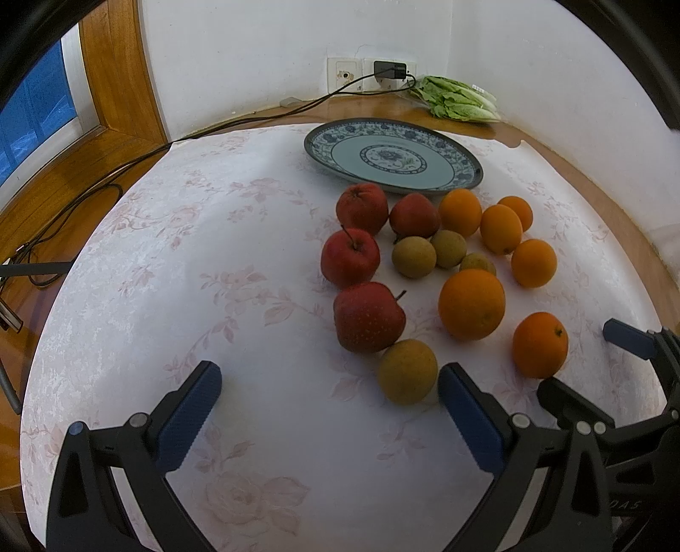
At what distance from the camera does the spot at (126,167) appear? Measure in inches. Answer: 11.4 inches.
At what distance from the camera does the spot at (272,425) appear? Measure in inches. Answer: 3.9 inches.
At what distance from the camera does the spot at (219,109) appear? Measure in inches. Answer: 13.7 inches.
At what distance from the camera does the spot at (251,384) appear? Measure in inches. Answer: 4.3 inches.
At what distance from the camera does the spot at (452,451) appear? Measure in inches. Answer: 3.5 inches.
At what distance from the camera does the spot at (447,84) appear? Measure in inches. Answer: 14.1 inches.
what's the real distance the spot at (251,384) to the spot at (411,122)
Measure in inches. Answer: 16.7 inches.
